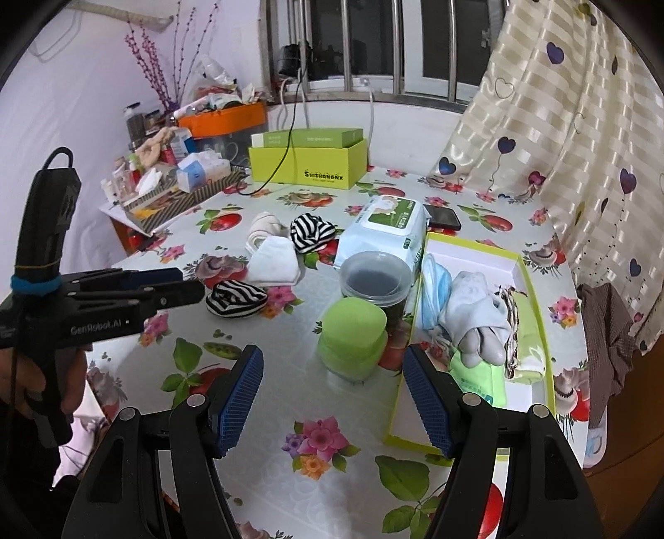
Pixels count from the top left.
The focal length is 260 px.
How much distance separates the camera from pixel [137, 280] in millimetres? Return JSON. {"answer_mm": 178}
Which one's nearer, pixel [287, 255] or pixel [413, 133]? Return JSON. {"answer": "pixel [287, 255]"}
depth of pixel [237, 166]
Measure in millimetres. Return JSON. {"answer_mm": 716}
